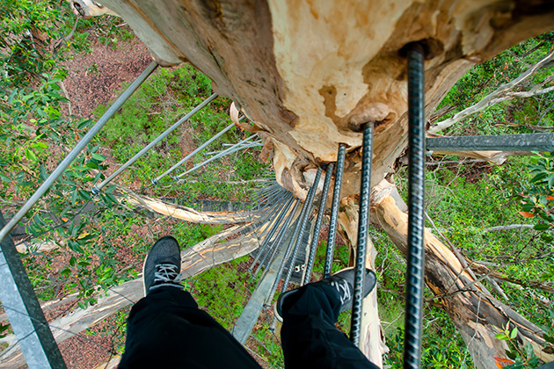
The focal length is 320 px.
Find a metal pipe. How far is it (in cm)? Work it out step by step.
Position in the image: (362, 236)
Endpoints: (355, 343), (369, 122)
Span in pixels = √((369 − 355)² + (343 − 122)²) = 221 px
Actual span ≈ 60.0 cm
Distance = focal length × actual span / span in pixels = 320 × 60.0 / 221 = 86.9 cm
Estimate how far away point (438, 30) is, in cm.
64.7
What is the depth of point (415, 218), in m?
0.72
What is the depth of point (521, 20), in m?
0.61
